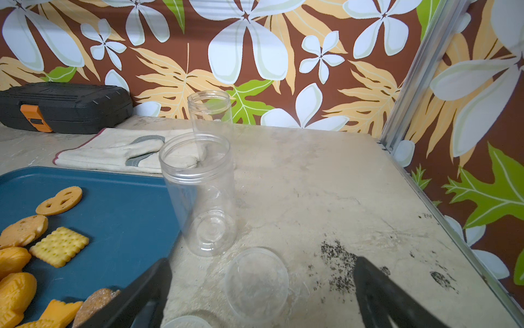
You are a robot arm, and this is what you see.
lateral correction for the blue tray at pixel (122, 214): Left
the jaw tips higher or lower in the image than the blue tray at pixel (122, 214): Lower
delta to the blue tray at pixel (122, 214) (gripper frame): Left by 19cm, then down by 8cm, then forward by 13cm
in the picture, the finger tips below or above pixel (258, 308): Above
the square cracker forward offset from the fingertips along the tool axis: 8cm
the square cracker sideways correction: Left by 22cm
